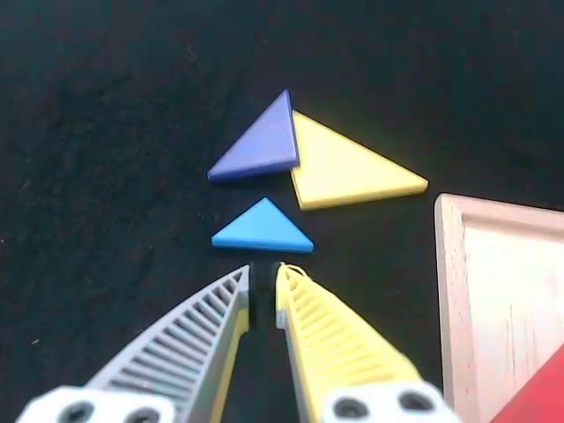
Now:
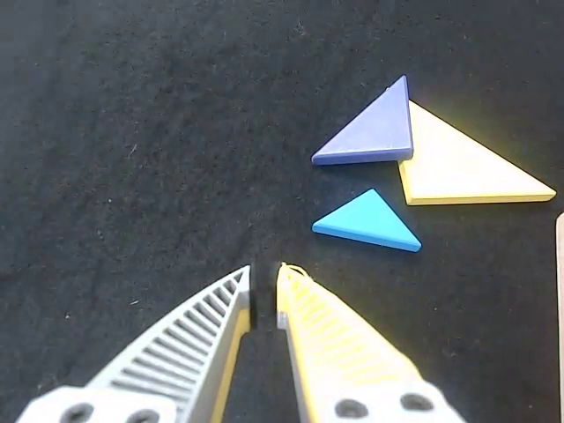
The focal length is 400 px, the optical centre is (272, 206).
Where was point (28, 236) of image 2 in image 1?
out of view
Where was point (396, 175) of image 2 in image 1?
[287, 183]
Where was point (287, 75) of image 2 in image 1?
[180, 99]
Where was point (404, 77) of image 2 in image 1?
[286, 91]
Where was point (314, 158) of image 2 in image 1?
[210, 175]
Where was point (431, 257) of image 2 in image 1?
[324, 257]
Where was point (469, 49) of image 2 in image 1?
[346, 62]
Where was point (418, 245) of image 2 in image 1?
[311, 246]
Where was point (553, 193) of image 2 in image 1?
[426, 182]
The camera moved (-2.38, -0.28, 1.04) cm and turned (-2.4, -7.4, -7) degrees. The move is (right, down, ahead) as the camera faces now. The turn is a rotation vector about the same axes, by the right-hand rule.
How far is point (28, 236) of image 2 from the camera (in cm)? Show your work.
Same point in image 1: out of view, so can't triangulate
Depth ≈ 18.8 cm
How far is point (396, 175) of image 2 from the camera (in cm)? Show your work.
Same point in image 1: (287, 183)
Lens distortion: small
Corrected for the turn = (287, 183) rotated by (2.4, 7.4, 7) degrees = (343, 171)
Parallax in x = 343 - 396 = -53 px
Pixels from centre = 343 - 272 = 71 px
Depth = (focal length · move right - pixels from centre · move ahead) / parallax = (400 · (-2.38) - 71 · 1.04) / (-53) = (-952 - 73.84) / (-53) = -1025.84 / (-53) = 19.4 cm
